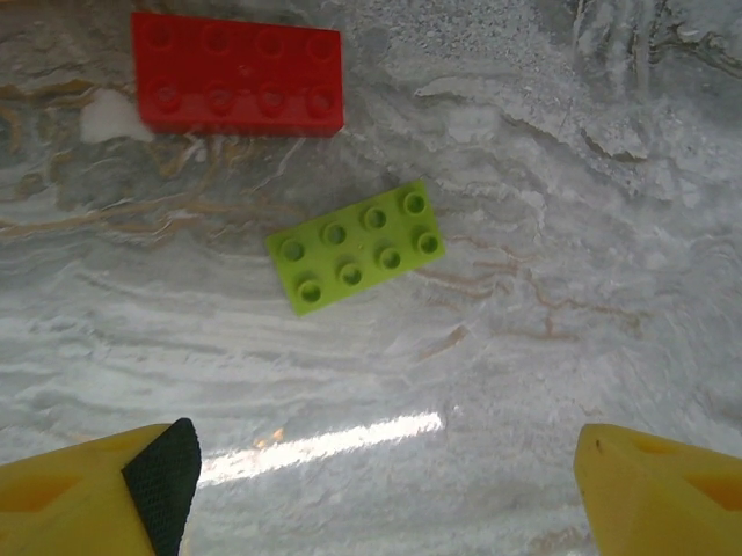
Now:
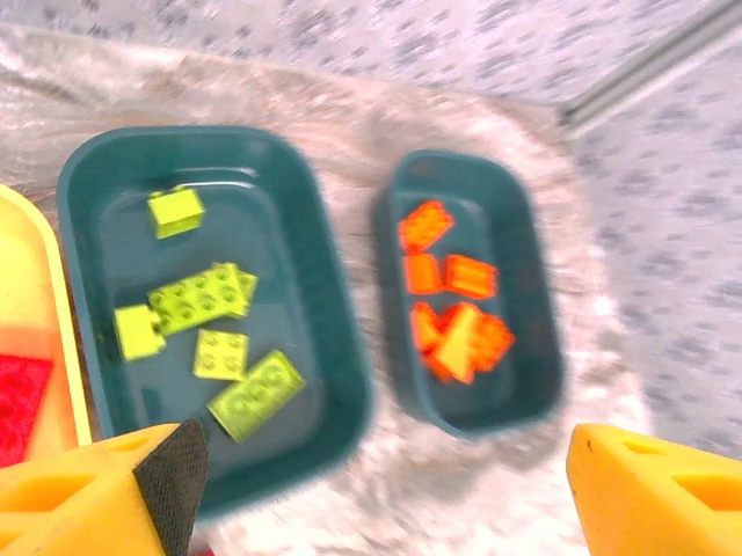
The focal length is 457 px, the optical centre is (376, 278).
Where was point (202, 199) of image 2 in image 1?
out of view
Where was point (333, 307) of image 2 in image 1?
out of view
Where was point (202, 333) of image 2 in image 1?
out of view
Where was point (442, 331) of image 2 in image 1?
out of view
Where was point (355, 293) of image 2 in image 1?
out of view
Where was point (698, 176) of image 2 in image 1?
out of view
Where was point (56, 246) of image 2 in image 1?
out of view
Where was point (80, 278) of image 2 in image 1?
out of view
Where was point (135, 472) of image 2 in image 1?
on the gripper
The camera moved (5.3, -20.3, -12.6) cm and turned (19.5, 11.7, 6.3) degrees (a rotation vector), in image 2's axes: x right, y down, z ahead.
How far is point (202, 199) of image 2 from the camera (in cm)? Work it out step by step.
Match in image 1: out of view, so can't triangulate
Depth by eye ≈ 35.3 cm
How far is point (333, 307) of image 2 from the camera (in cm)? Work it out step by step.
Match in image 1: out of view, so can't triangulate
Depth by eye ≈ 34.8 cm
